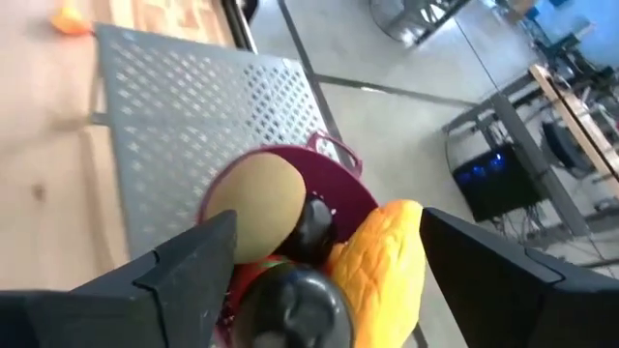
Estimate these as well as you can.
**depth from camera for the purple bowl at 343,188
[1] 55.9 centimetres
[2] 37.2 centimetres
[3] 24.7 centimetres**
[3] 24.7 centimetres

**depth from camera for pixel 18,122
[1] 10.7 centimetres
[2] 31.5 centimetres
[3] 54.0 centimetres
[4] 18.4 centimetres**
[2] 31.5 centimetres

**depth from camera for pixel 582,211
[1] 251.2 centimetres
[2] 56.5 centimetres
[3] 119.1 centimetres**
[1] 251.2 centimetres

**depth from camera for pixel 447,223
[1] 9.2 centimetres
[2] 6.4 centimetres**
[1] 9.2 centimetres

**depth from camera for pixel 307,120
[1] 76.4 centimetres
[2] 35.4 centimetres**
[2] 35.4 centimetres

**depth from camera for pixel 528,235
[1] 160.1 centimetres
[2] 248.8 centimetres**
[2] 248.8 centimetres

